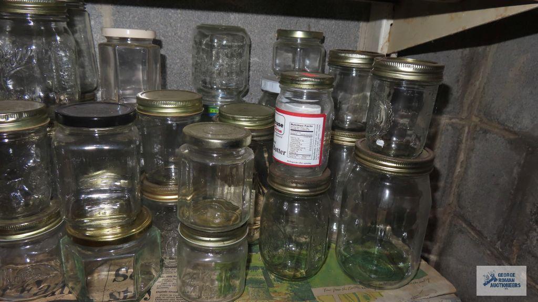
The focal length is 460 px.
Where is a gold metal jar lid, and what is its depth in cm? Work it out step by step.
Position in the image: (113, 232)
Edges: (73, 240), (151, 224)
Span in the image = √((151 − 73)² + (240 − 224)²) = 80 px
Physical span ≈ 7.4 cm
Depth = focal length × physical span / span in the image = 460 × 7.4 / 80 = 42.5 cm
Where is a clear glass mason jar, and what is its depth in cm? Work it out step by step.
Position in the image: (383, 218)
Edges: (373, 287), (393, 158)
Span in the image = √((393 − 373)² + (287 − 158)²) = 131 px
Physical span ≈ 14.6 cm
Depth = focal length × physical span / span in the image = 460 × 14.6 / 131 = 51.3 cm
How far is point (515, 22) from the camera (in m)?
0.531
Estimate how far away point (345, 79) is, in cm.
56.9
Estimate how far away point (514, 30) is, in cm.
53.4
